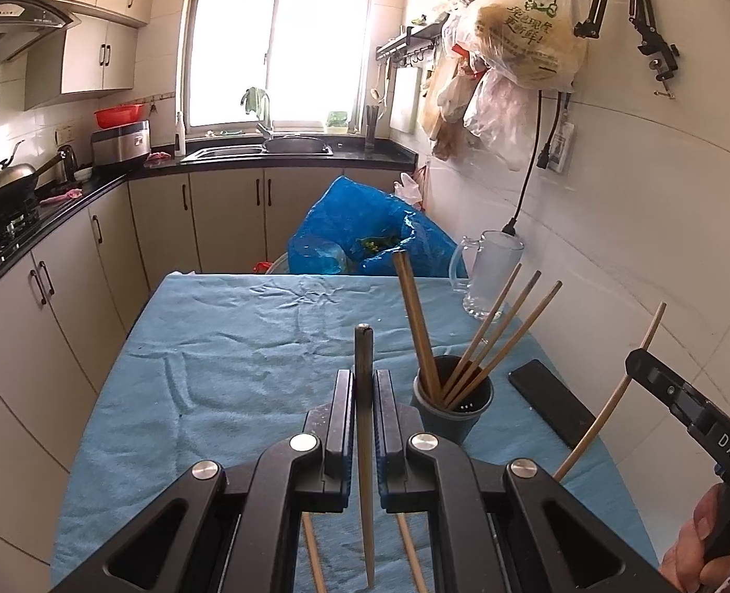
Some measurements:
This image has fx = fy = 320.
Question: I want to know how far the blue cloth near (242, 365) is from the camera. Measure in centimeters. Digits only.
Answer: 41.2

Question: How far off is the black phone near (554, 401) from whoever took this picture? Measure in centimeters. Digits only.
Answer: 39.6

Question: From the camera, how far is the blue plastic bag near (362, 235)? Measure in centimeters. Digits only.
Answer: 89.0

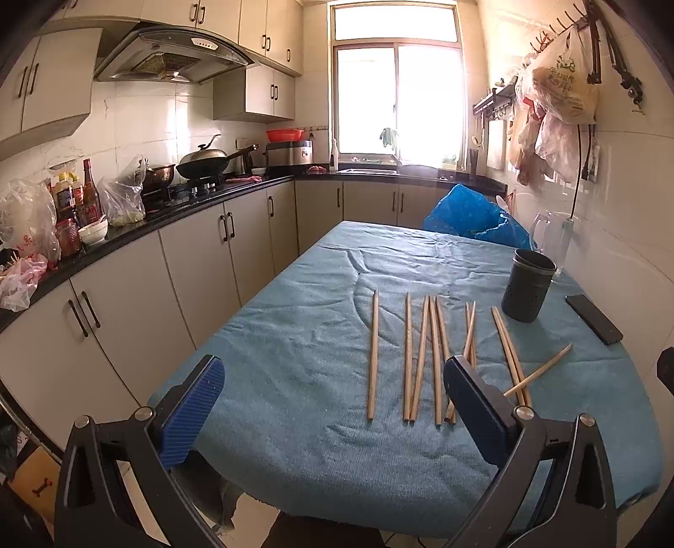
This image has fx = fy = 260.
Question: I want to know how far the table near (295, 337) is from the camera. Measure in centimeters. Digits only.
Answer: 32.1

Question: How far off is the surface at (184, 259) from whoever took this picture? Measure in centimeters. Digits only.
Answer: 91.6

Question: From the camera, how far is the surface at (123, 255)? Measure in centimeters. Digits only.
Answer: 63.1

